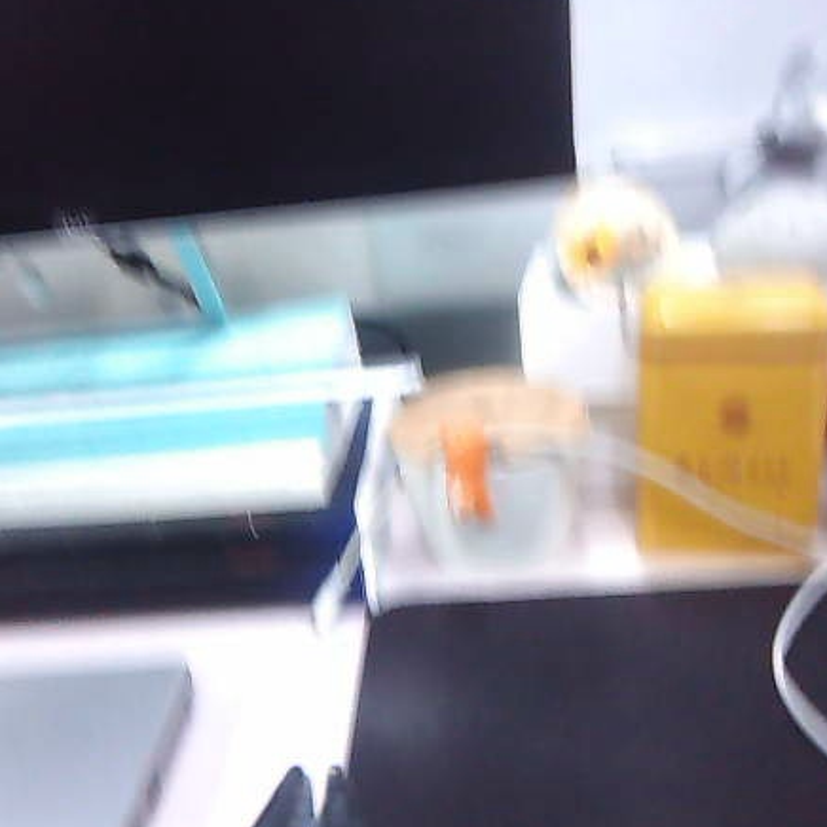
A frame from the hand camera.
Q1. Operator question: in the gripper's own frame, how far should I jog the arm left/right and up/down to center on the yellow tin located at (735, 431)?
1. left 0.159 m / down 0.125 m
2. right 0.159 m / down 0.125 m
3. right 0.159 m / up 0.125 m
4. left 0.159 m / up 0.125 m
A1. 2.

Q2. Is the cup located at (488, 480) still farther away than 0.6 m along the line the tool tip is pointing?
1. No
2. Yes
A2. 1.

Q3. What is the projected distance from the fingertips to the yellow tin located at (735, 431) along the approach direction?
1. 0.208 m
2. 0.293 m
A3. 2.

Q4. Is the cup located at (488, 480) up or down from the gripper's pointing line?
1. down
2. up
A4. 1.

